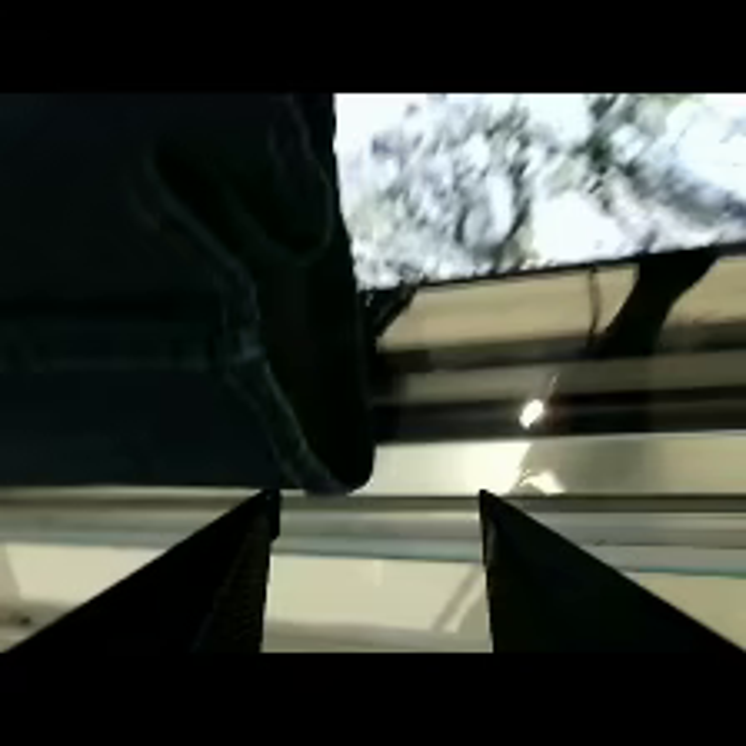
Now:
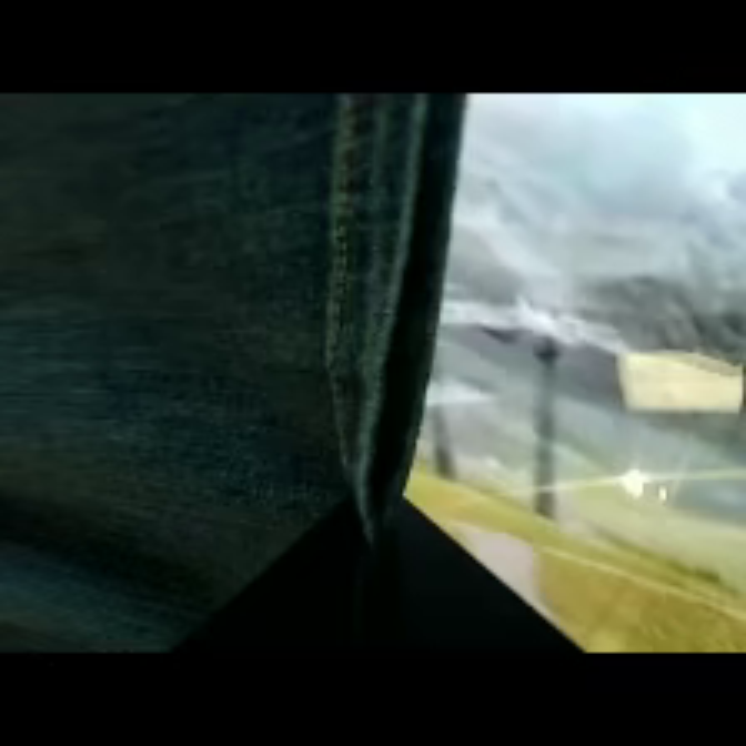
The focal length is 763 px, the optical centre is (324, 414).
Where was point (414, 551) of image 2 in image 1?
on the gripper
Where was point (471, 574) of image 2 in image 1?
on the gripper
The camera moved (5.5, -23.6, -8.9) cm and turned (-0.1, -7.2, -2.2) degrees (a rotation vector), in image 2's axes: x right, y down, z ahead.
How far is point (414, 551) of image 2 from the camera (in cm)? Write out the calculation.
In image 1: it moves with the camera, so can't triangulate
Estimated depth ~ 13.7 cm
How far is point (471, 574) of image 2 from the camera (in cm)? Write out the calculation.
In image 1: it moves with the camera, so can't triangulate
Estimated depth ~ 12.9 cm
